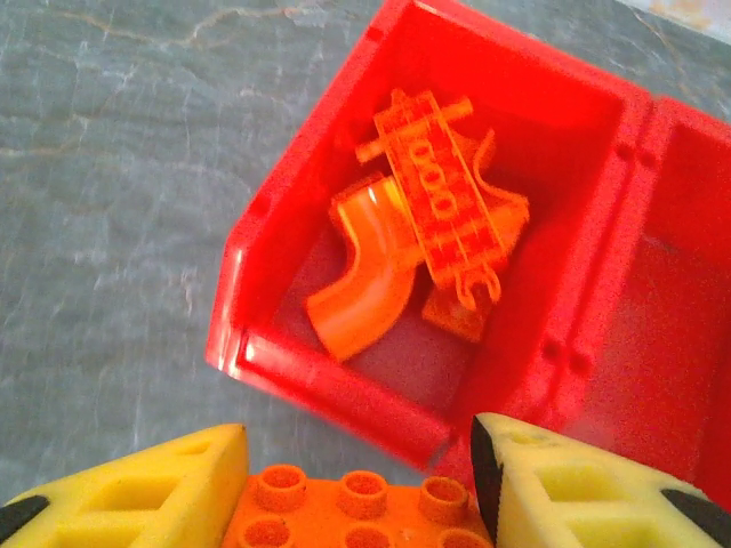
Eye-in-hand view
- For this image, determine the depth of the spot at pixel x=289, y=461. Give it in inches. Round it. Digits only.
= 8
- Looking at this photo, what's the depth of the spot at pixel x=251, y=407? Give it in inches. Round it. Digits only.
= 8
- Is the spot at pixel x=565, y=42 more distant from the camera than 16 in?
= no
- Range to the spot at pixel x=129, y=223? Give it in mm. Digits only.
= 236
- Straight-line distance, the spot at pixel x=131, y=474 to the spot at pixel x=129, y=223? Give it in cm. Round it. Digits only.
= 20
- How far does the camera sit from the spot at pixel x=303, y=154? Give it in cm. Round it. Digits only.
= 17
